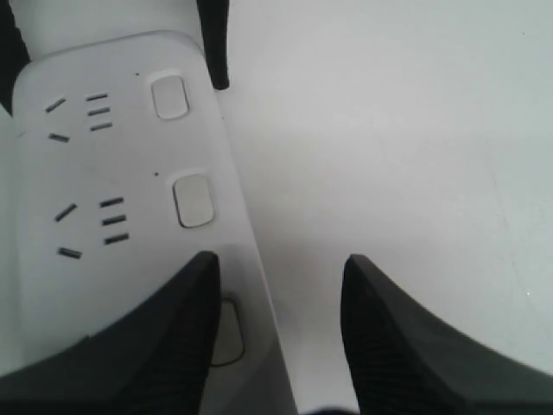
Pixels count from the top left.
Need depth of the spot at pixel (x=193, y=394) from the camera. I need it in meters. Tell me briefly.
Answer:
Close to 0.094 m.
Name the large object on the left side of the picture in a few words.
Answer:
A white power strip
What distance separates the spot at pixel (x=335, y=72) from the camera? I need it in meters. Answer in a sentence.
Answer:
It's 0.184 m away.
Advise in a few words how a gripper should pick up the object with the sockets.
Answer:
Grip its sides, avoiding the buttons
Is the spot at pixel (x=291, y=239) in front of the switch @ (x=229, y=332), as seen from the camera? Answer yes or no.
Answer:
No.
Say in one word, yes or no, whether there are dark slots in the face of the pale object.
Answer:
Yes
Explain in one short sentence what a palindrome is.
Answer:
A palindrome is a word or phrase that reads the same forwards and backwards.
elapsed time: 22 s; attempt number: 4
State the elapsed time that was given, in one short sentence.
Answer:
The elapsed time is 22 seconds.
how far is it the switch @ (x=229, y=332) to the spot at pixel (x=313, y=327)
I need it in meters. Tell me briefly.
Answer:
About 0.045 m apart.
